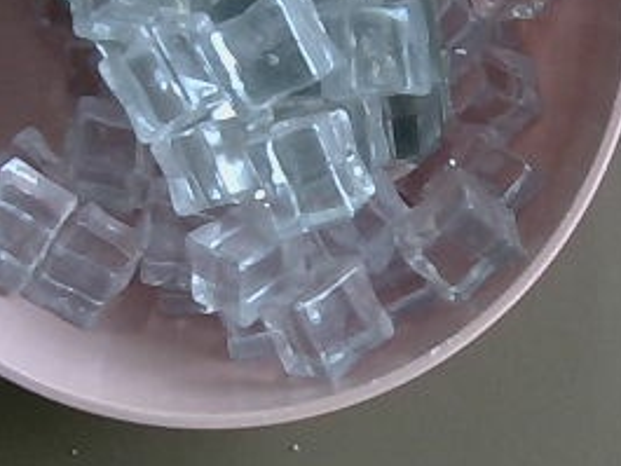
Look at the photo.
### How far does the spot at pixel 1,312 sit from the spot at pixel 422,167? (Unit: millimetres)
112

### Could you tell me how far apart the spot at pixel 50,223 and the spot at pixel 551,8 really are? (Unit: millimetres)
146

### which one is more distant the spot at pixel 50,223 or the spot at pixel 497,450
spot at pixel 497,450

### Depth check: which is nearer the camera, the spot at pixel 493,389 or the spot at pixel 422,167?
spot at pixel 422,167

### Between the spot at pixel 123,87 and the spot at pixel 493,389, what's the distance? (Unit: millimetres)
150

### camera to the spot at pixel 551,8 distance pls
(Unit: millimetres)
297

